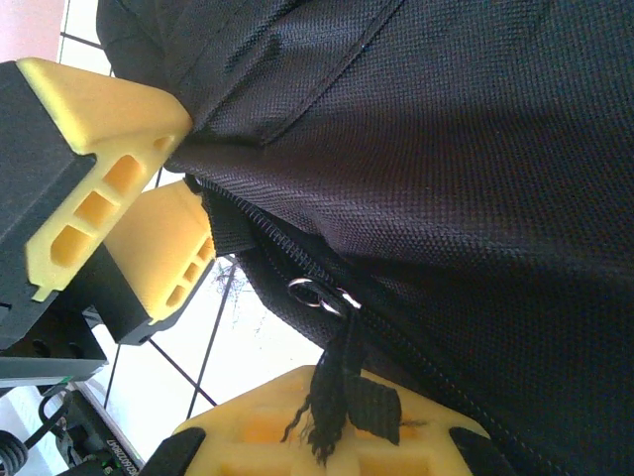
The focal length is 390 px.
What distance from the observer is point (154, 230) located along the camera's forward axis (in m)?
0.156

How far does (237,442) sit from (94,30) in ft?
1.330

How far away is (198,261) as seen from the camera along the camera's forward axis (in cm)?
15.9

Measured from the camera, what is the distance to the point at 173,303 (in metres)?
0.157

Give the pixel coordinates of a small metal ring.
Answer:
(315, 294)

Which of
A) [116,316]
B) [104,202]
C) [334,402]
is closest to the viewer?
[334,402]

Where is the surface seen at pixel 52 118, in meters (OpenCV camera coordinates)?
(-0.061, -0.028, 0.089)

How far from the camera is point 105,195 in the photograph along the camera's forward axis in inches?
3.90

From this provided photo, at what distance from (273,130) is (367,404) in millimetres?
83

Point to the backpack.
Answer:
(475, 149)

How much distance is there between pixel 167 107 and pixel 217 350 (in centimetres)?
19.0

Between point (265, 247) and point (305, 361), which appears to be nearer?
point (265, 247)

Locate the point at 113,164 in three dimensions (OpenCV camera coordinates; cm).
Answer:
(-5.1, -1.9, 9.7)

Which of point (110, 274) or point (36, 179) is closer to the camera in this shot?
point (36, 179)

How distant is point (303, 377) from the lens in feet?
0.269

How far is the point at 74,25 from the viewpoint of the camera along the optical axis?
1.196ft

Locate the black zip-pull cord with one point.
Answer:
(342,367)

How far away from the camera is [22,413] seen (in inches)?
17.85

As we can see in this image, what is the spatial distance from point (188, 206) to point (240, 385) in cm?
14.4

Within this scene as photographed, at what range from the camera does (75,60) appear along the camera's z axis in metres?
0.365
